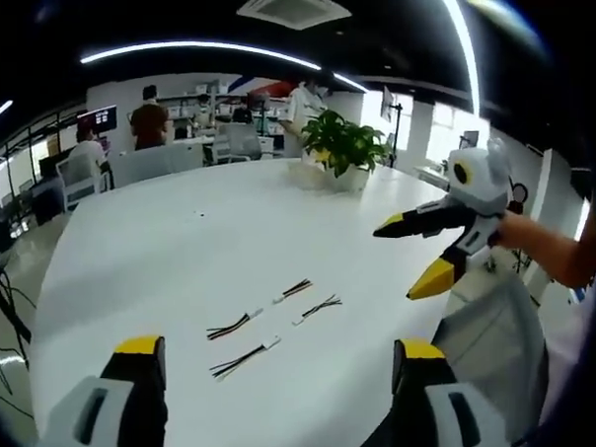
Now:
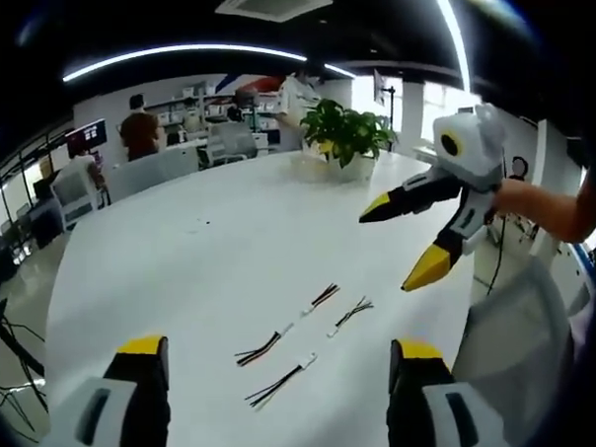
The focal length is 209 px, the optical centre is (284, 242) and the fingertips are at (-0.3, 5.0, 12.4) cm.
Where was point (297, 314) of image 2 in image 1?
[268, 301]
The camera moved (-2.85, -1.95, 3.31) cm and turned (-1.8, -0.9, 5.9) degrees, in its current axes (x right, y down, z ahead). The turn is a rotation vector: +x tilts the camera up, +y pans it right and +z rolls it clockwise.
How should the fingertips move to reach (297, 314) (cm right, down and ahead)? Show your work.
In image 1: (268, 301)
Lens distortion: small
With the camera's turn undone = (268, 301) rotated by (1.8, 0.9, -5.9) degrees = (277, 295)
Shift in x = 277 - 297 = -20 px
Pixels from centre = 277 - 284 = -7 px
Depth = (focal length × move right - pixels from centre × move ahead) / shift = (209 × (-2.85) - (-7) × 3.31) / (-20) = (-595.65 - (-23.17)) / (-20) = -572.48 / (-20) = 28.6 cm
Right of the camera ≈ 1.8 cm
Down from the camera ≈ 10.3 cm
Offset = (right, down, depth) - fingertips = (1.8, 10.3, 28.6) - (-0.3, 5.0, 12.4) = (2.1, 5.3, 16.2) cm
Between the fingers? no
